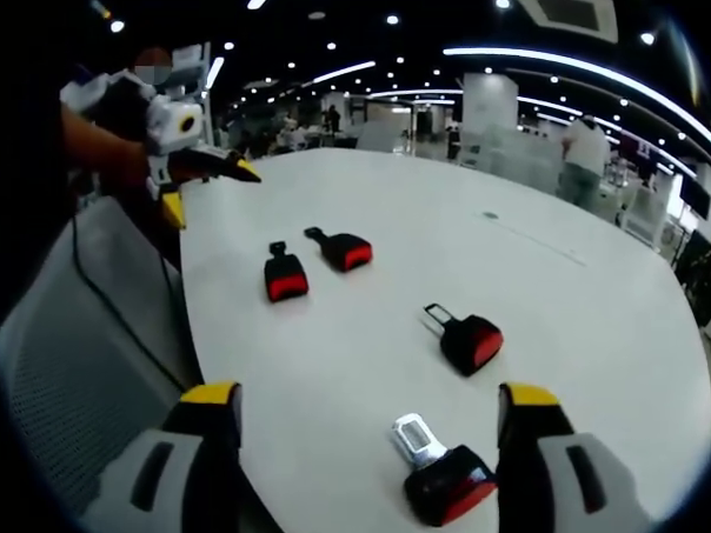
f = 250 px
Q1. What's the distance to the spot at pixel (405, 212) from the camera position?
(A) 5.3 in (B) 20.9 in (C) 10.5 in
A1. B

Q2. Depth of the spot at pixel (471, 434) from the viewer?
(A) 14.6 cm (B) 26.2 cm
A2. A

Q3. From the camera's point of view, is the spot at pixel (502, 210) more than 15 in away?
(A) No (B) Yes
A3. B

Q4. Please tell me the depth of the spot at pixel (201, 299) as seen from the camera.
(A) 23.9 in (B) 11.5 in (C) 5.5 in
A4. B

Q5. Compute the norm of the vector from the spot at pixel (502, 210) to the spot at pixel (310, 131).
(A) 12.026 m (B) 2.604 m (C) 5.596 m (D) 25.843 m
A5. C

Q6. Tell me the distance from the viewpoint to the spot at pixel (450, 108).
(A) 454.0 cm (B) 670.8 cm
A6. A

